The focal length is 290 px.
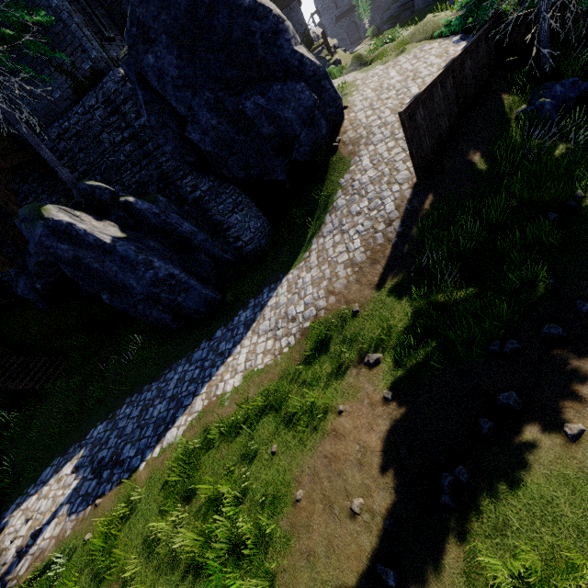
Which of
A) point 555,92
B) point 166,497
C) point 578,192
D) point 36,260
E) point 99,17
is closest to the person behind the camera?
point 166,497

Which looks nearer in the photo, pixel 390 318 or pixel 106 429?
pixel 390 318

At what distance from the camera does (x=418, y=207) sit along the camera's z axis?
8227 mm

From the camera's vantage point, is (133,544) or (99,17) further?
(99,17)

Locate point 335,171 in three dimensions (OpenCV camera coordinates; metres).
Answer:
(1.60, -4.70, 11.26)

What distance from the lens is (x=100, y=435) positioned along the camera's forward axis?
31.7 ft

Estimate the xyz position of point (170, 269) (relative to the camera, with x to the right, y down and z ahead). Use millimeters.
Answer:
(-4466, -880, 10625)

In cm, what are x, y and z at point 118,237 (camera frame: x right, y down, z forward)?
(-608, -196, 1021)

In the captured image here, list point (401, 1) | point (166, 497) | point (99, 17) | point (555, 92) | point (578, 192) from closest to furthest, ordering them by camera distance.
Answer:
point (166, 497) < point (578, 192) < point (555, 92) < point (99, 17) < point (401, 1)

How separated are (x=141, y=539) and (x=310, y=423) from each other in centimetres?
433

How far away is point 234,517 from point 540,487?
15.7 ft

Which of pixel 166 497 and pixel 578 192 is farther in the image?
pixel 578 192

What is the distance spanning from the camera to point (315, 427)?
238 inches

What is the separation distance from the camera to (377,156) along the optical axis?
10.3m

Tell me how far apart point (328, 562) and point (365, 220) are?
7981 millimetres

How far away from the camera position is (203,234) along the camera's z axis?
1201cm

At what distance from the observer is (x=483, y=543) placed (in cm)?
362

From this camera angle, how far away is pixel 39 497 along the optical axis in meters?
8.96

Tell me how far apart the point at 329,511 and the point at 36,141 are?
43.9 feet

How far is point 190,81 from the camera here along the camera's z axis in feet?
29.1

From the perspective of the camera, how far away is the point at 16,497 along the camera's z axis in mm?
9523

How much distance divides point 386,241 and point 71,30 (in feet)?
42.3

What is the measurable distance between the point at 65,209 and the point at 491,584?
12.9 meters
